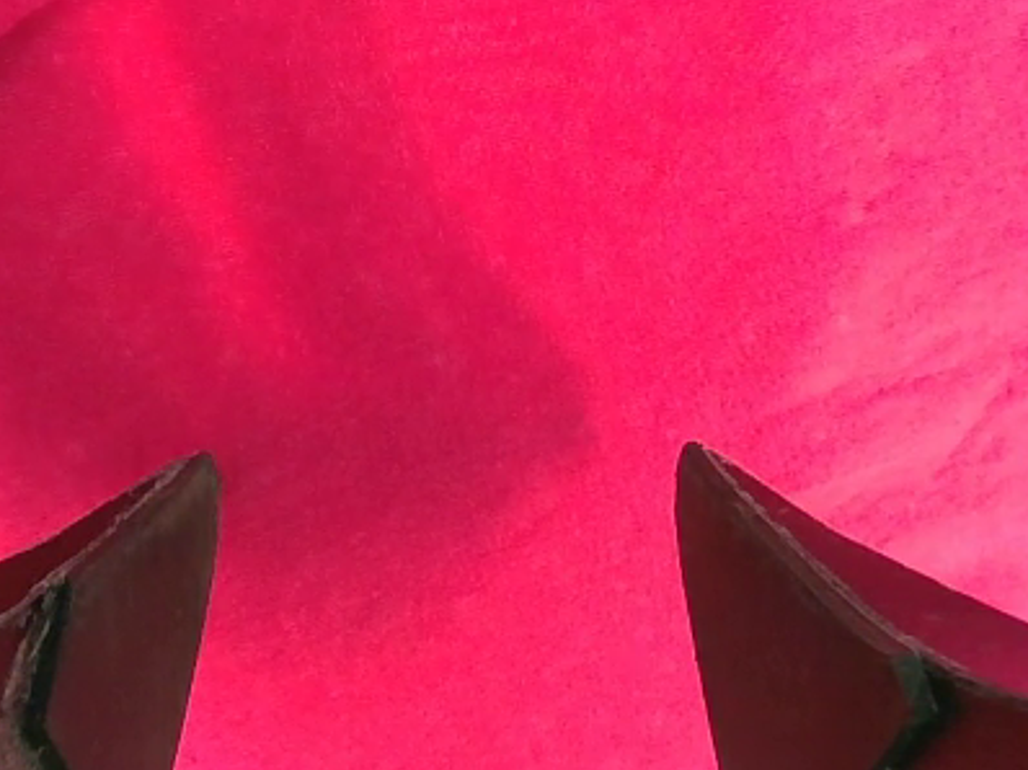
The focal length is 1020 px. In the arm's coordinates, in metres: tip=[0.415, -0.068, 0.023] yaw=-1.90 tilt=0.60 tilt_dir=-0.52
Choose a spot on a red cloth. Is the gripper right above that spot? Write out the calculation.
Red cloth: at (430, 125)
Where the gripper would land: (434, 450)
Gap right in the picture ~ 0.000 m
Gap up in the picture ~ 0.050 m
Picture right, in the arm's axes = (cos(yaw), sin(yaw)) = (cos(-1.90), sin(-1.90)) = (-0.323, -0.946)
Picture up, in the arm's axes = (-sin(yaw), cos(yaw)) = (0.946, -0.323)
Move = gap right * picture right + gap up * picture up = 0.000 * (-0.323, -0.946) + 0.050 * (0.946, -0.323) = (0.047, -0.016) m
New position = tip + move = (0.415, -0.068) + (0.047, -0.016) = (0.462, -0.084) m
Length of the move = sqrt(0.047**2 + (-0.016)**2) = 0.050 m
Lined up (within 0.02 m)? 0.050 >= 0.02, so no
